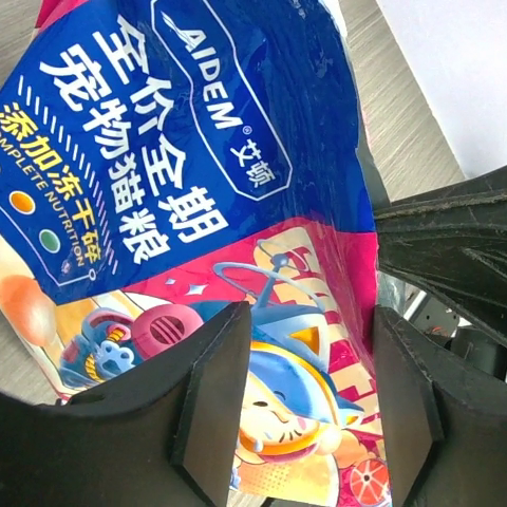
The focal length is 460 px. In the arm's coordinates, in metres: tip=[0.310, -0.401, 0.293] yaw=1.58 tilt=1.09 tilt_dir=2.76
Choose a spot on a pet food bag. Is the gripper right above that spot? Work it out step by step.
Pet food bag: pixel (153, 176)
Going straight down, the gripper lands at: (108, 300)
Offset right in the picture: about -0.037 m (measured in the arm's xy plane; from this camera angle, the point appears right of the landing spot)
Offset up in the picture: about 0.048 m
Picture right, in the arm's axes = (cos(yaw), sin(yaw)) = (cos(1.58), sin(1.58)) = (-0.009, 1.000)
Picture up, in the arm's axes = (-sin(yaw), cos(yaw)) = (-1.000, -0.009)
Move = offset right * picture right + offset up * picture up = -0.037 * (-0.009, 1.000) + 0.048 * (-1.000, -0.009) = (-0.048, -0.037) m
Target = tip + move = (0.310, -0.401) + (-0.048, -0.037) = (0.262, -0.438) m
Length of the move = sqrt((-0.048)^2 + (-0.037)^2) = 0.061 m
Lined up (within 0.02 m)? 0.061 >= 0.02, so no
